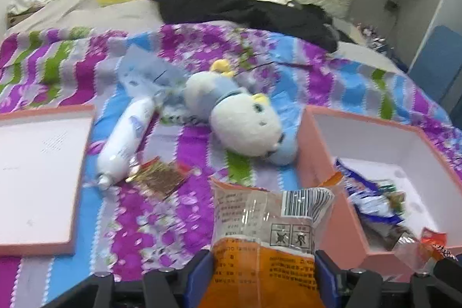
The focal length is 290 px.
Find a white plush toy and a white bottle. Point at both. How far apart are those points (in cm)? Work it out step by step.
White plush toy: at (244, 120), depth ≈ 49.0 cm
White bottle: at (123, 141), depth ≈ 45.2 cm
Gap across the image ≈ 20.9 cm
Depth gap = 49.0 - 45.2 = 3.8 cm
Total distance = sqrt(gap across the image^2 + depth gap^2) = sqrt(20.9^2 + 3.8^2) = 21.2 cm
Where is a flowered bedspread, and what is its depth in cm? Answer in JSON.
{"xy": [126, 235], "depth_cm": 38.5}
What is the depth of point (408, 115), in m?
0.863
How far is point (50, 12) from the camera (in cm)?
75.5
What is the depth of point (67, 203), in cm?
38.8
